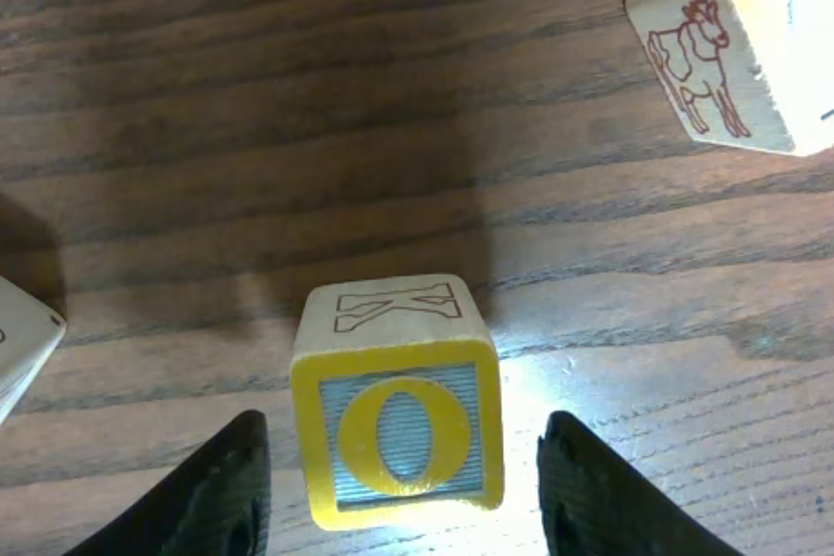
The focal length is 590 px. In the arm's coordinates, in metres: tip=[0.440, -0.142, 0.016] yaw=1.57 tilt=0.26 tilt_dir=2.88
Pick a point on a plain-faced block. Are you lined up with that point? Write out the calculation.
Plain-faced block: pixel (804, 24)
Spot straight below the gripper: (392, 445)
Gap right in the image ~ 0.053 m
Gap up in the image ~ 0.064 m
Image right, in the arm's axes = (cos(yaw), sin(yaw)) = (cos(1.57), sin(1.57)) = (0.001, 1.000)
Image up, in the arm's axes = (-sin(yaw), cos(yaw)) = (-1.000, 0.001)
Move = gap right * image right + gap up * image up = 0.053 * (0.001, 1.000) + 0.064 * (-1.000, 0.001) = (-0.064, 0.053) m
New position = tip + move = (0.440, -0.142) + (-0.064, 0.053) = (0.376, -0.089) m
Distance to move = sqrt((-0.064)**2 + 0.053**2) = 0.083 m
Lined up (within 0.02 m)? 0.083 >= 0.02, so no
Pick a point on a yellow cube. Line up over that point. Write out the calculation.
Yellow cube: pixel (397, 360)
Spot straight below the gripper: (392, 445)
Gap right in the image ~ 0.001 m
Gap up in the image ~ 0.018 m
Image right, in the arm's axes = (cos(yaw), sin(yaw)) = (cos(1.57), sin(1.57)) = (0.001, 1.000)
Image up, in the arm's axes = (-sin(yaw), cos(yaw)) = (-1.000, 0.001)
Move = gap right * image right + gap up * image up = 0.001 * (0.001, 1.000) + 0.018 * (-1.000, 0.001) = (-0.018, 0.001) m
New position = tip + move = (0.440, -0.142) + (-0.018, 0.001) = (0.422, -0.141) m
Distance to move = sqrt((-0.018)**2 + 0.001**2) = 0.018 m
Lined up to begin with (within 0.02 m)? 0.018 < 0.02, so yes
